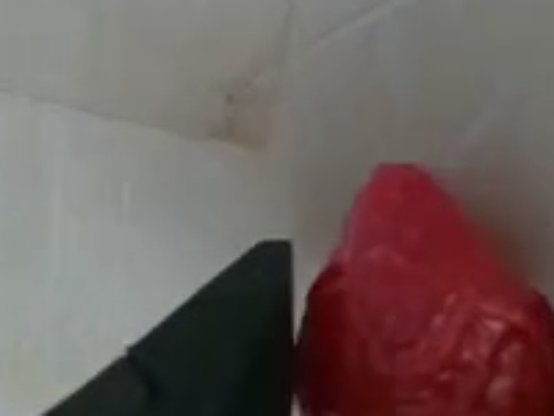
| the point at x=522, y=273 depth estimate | 0.113 m. |
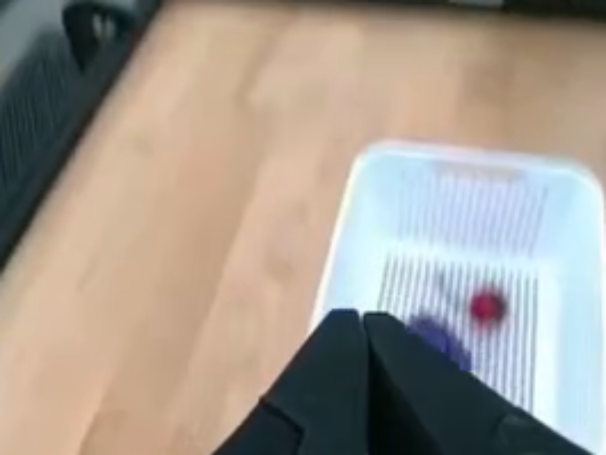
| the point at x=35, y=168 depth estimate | 0.580 m. |
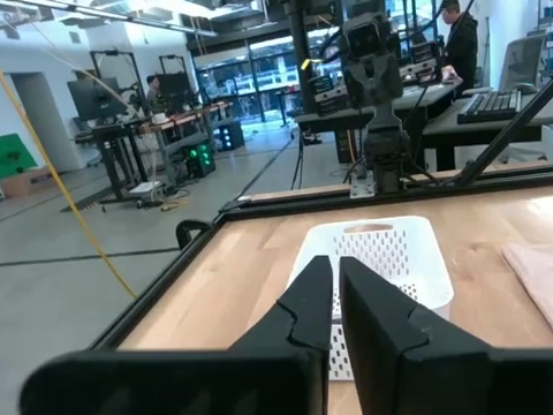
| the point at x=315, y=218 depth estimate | 0.756 m. |
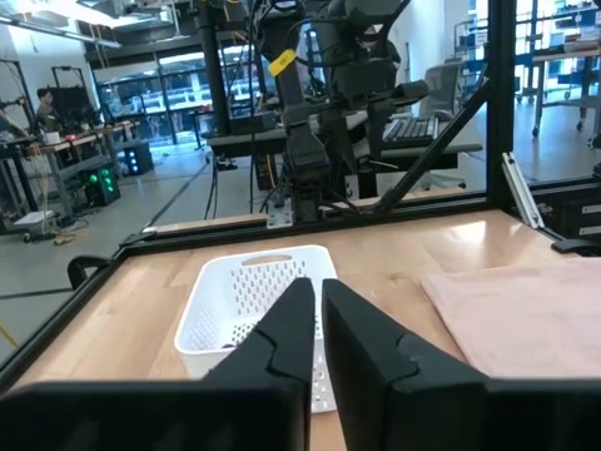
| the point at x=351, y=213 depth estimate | 0.800 m. |
